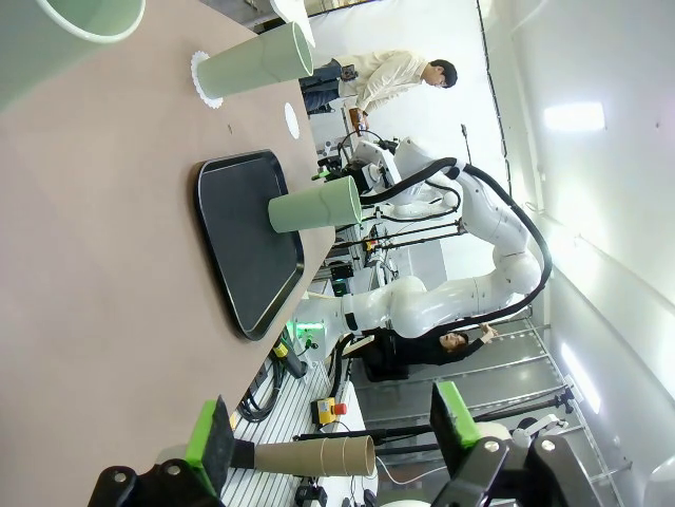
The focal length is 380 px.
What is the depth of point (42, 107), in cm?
23.1
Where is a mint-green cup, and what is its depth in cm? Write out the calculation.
Pixel: (331, 203)
Opposite edges: (310, 188), (318, 226)
Span in pixels = √((318 − 310)² + (226 − 188)²) = 39 px
Actual span ≈ 6.9 cm
Distance = focal length × actual span / span in pixels = 380 × 6.9 / 39 = 67.2 cm
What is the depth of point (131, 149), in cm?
34.7
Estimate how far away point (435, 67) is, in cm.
231.2
